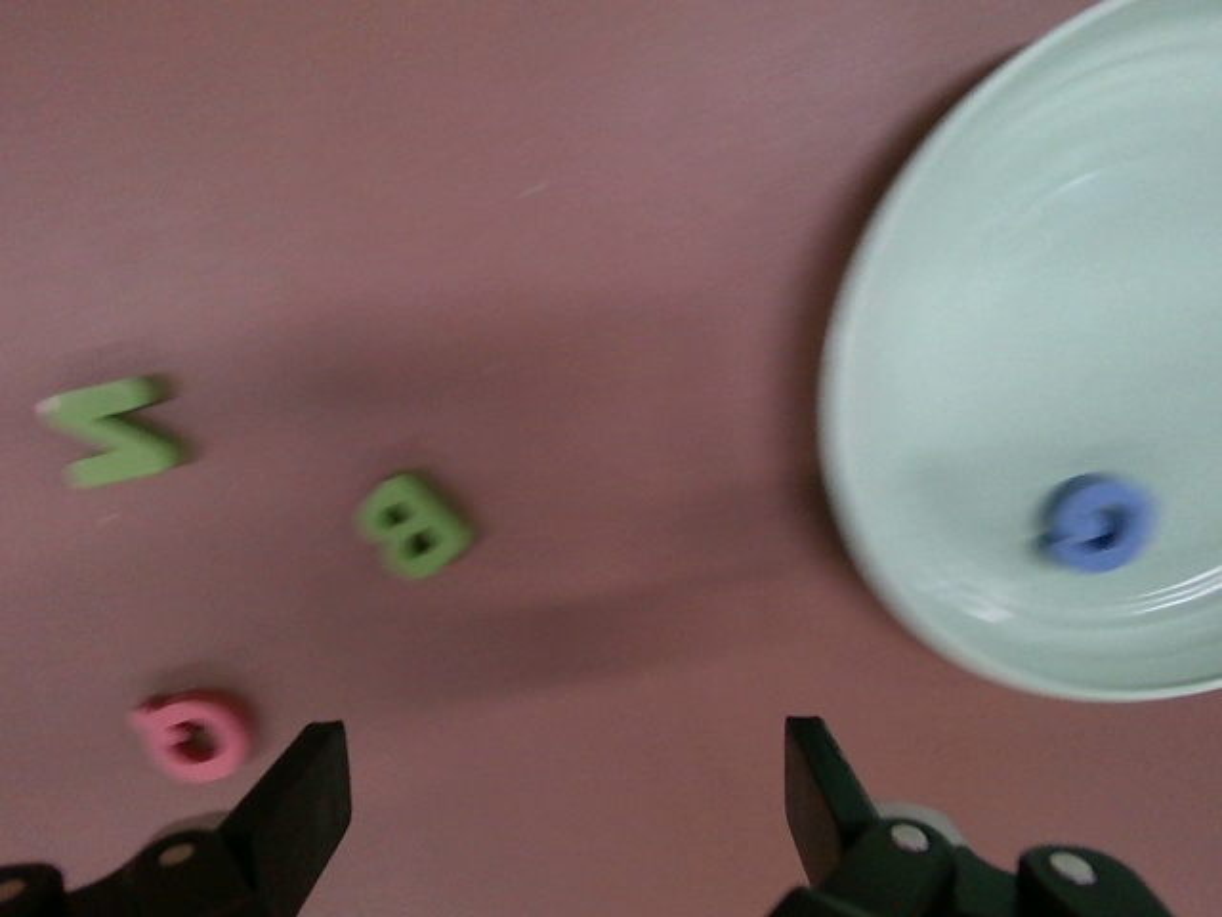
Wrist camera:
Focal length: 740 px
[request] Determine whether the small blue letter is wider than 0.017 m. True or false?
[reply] true
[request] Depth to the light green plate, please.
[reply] ~0.22 m
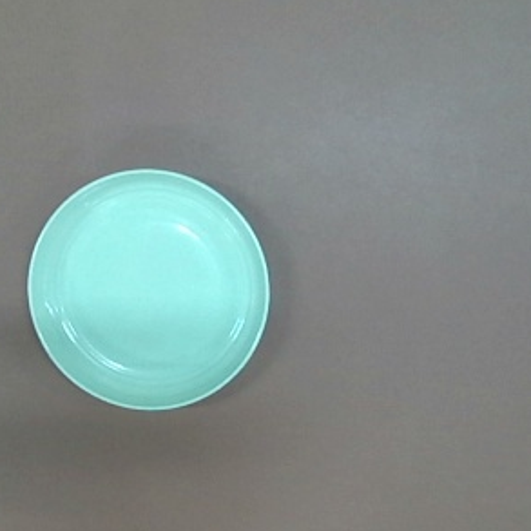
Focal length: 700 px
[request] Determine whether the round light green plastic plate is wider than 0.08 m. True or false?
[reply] true
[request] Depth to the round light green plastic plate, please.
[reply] ~0.60 m
